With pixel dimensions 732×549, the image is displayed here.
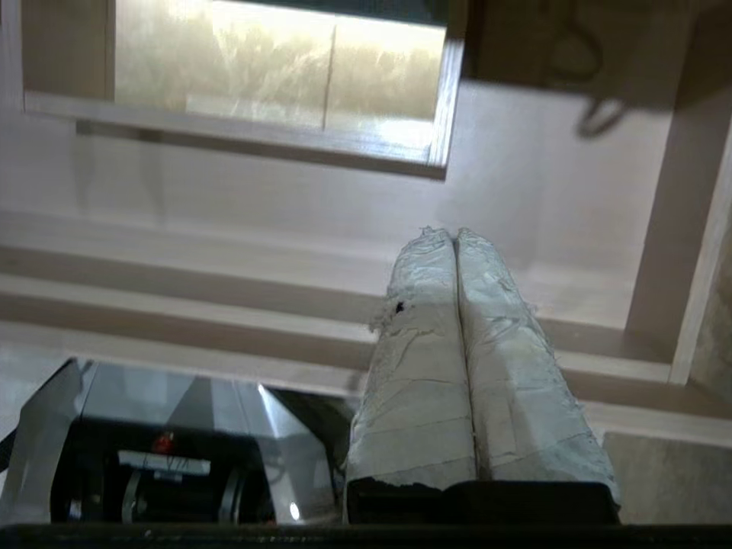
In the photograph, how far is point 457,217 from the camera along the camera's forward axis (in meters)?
0.51

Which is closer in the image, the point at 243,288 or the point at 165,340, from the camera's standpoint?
the point at 165,340

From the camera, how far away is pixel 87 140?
539mm

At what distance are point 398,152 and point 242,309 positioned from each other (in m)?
0.20

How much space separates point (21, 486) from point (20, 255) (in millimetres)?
273

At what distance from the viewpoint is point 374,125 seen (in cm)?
51.6

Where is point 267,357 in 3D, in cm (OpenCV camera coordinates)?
(-7.9, 6.7, 40.9)

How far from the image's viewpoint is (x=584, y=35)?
0.46m

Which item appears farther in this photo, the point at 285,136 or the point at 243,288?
the point at 243,288

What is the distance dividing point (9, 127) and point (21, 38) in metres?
0.18

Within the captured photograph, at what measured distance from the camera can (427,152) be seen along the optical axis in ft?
1.32

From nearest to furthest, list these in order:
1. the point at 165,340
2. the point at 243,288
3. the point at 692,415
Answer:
1. the point at 692,415
2. the point at 165,340
3. the point at 243,288

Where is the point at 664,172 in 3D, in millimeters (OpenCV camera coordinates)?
(304, -104, 469)

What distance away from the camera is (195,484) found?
591 mm

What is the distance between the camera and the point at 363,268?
0.53 meters

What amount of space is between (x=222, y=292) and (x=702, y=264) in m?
0.45

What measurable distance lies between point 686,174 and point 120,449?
2.211 feet

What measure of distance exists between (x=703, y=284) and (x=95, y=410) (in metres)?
0.65

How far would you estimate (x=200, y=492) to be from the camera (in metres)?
0.59

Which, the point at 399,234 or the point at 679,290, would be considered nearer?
the point at 679,290

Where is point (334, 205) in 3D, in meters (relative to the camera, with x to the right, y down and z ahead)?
(-0.032, -0.074, 0.524)

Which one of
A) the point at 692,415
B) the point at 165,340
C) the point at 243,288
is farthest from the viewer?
the point at 243,288

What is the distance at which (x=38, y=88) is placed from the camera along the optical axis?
42.6 cm
